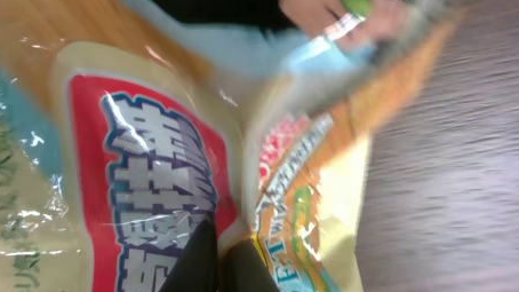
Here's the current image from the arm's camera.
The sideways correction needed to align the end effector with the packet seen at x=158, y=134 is 0.7 inches left.
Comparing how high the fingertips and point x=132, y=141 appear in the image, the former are lower.
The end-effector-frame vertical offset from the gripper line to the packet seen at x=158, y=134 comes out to 0.7 inches up.
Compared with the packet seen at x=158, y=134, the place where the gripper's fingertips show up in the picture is lower.
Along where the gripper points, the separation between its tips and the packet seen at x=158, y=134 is 1.0 inches.
